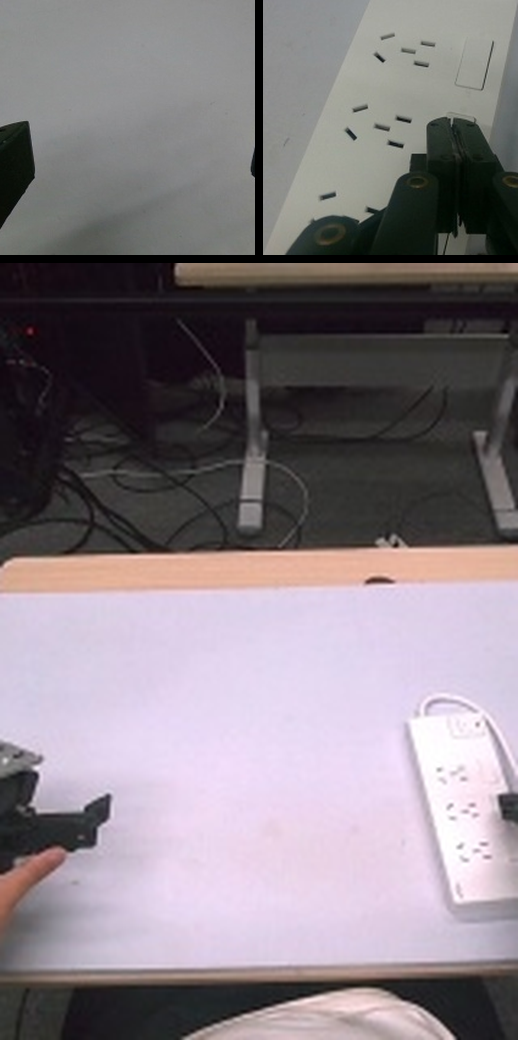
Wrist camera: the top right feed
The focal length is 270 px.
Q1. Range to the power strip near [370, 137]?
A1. Around 131 millimetres.

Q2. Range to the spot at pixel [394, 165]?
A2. Around 123 millimetres.

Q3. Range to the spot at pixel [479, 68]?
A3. Around 128 millimetres.

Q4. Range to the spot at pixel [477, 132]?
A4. Around 86 millimetres.

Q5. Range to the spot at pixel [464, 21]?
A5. Around 139 millimetres.

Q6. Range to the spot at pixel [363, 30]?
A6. Around 152 millimetres.

